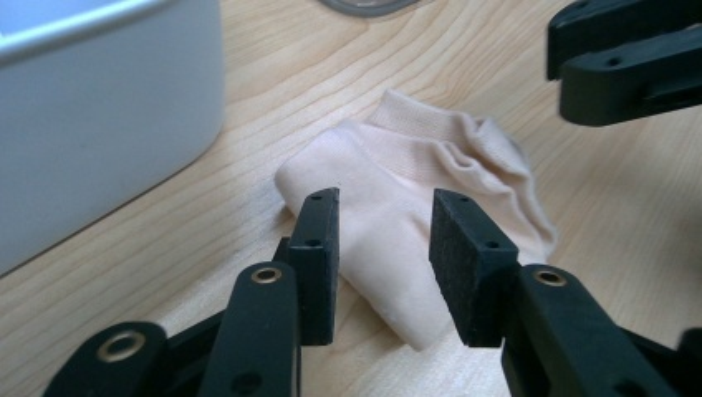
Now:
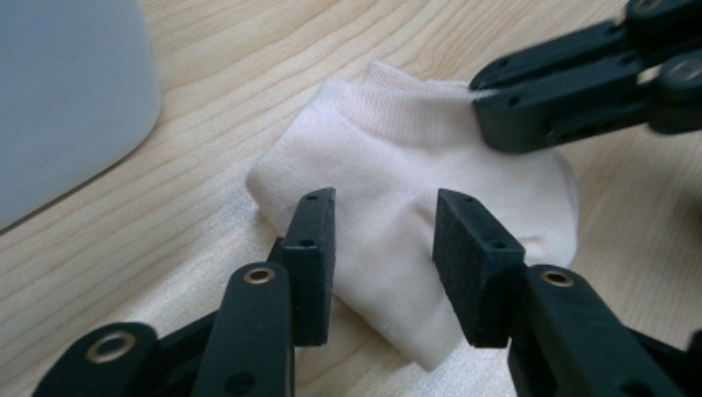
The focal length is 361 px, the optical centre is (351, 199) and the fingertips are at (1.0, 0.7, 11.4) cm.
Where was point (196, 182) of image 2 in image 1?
[250, 184]
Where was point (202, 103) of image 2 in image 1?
[254, 117]
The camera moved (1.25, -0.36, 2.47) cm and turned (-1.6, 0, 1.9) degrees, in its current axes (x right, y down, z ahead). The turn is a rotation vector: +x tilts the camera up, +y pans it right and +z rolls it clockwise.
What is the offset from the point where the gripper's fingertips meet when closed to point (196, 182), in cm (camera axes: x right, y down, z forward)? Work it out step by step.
Match in image 1: (250, 184)
Lens distortion: small
Corrected for the turn = (250, 184) rotated by (1.6, 0, -1.9) degrees = (249, 177)
Shift in x = 249 - 196 = 53 px
Pixels from centre = 249 - 351 = -102 px
Depth = (focal length · move right - pixels from centre · move ahead) / shift = (361 · 1.25 - (-102) · 2.47) / 53 = (451.25 - (-251.94)) / 53 = 703.19 / 53 = 13.3 cm
Right of the camera = (x - centre x) · depth / focal length = (196 - 351) · 13.3 / 361 = -5.7 cm
Down from the camera = (y - centre y) · depth / focal length = (182 - 199) · 13.3 / 361 = -0.6 cm
From the fingertips = (right, down, depth) - fingertips = (-5.7, -0.6, 13.3) - (1.0, 0.7, 11.4) = (-6.7, -1.3, 1.9) cm
Would the fingertips close on that exact spot? no
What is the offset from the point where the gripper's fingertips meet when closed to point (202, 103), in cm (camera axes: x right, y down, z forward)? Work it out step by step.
Match in image 1: (254, 117)
Lens distortion: small
Corrected for the turn = (254, 117) rotated by (1.6, 0, -1.9) degrees = (251, 110)
Shift in x = 251 - 202 = 49 px
Pixels from centre = 251 - 351 = -100 px
Depth = (focal length · move right - pixels from centre · move ahead) / shift = (361 · 1.25 - (-100) · 2.47) / 49 = (451.25 - (-247)) / 49 = 698.25 / 49 = 14.2 cm
Right of the camera = (x - centre x) · depth / focal length = (202 - 351) · 14.2 / 361 = -5.9 cm
Down from the camera = (y - centre y) · depth / focal length = (103 - 199) · 14.2 / 361 = -3.8 cm
From the fingertips = (right, down, depth) - fingertips = (-5.9, -3.8, 14.2) - (1.0, 0.7, 11.4) = (-6.9, -4.5, 2.8) cm
Would the fingertips close on that exact spot? no
